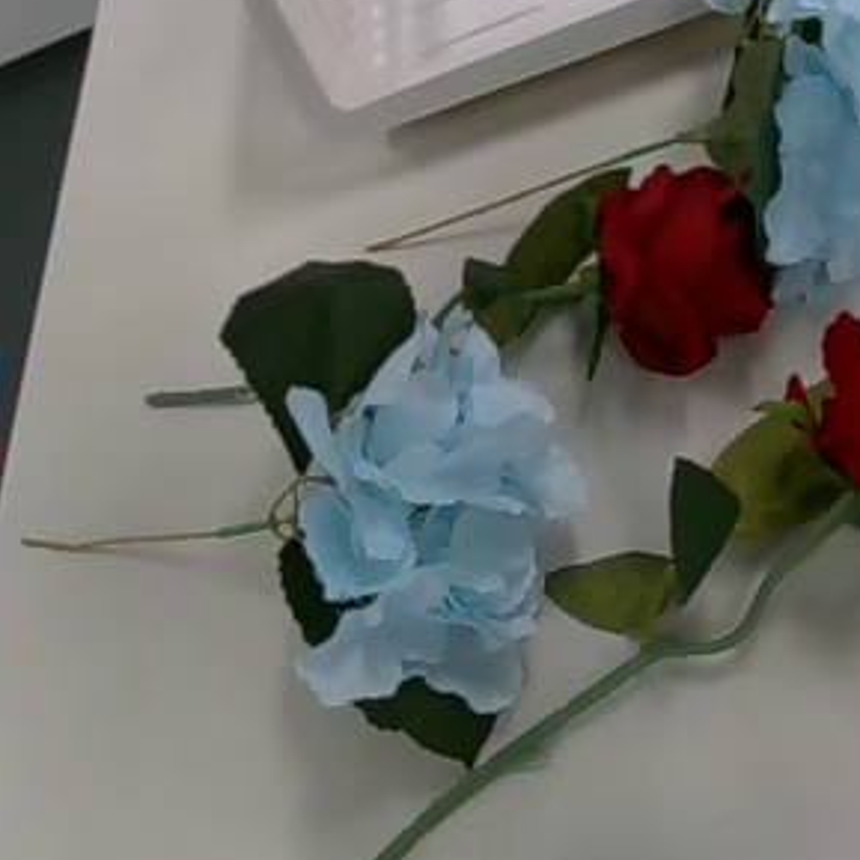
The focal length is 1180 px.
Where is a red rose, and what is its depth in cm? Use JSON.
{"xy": [676, 269], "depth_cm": 43.2}
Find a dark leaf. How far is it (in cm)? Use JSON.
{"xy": [334, 334], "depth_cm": 45.9}
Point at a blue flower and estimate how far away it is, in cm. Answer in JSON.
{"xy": [438, 507], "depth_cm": 40.7}
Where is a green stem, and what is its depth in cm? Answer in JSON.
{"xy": [840, 513], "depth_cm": 38.5}
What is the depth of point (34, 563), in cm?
56.1
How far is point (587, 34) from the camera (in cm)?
56.8
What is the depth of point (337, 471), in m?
0.386
